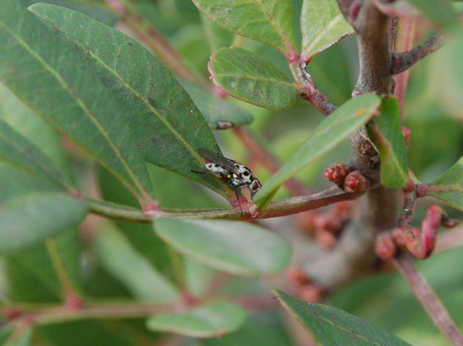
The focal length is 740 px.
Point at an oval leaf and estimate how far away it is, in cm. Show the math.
Location: (140, 92)
Edges: (46, 3), (228, 190)
Apparent span = sqrt((228 - 46)**2 + (190 - 3)**2) = 261 px
True span ~ 2.7 cm
Distance from the camera = focal length * true span / apparent span = 740 * 2.7 / 261 = 7.7 cm
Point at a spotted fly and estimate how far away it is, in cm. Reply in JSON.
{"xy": [229, 172], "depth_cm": 9.0}
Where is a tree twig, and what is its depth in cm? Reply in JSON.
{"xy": [414, 54], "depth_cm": 7.3}
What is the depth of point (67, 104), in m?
0.072
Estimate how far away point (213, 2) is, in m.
0.078
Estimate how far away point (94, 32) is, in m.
0.076
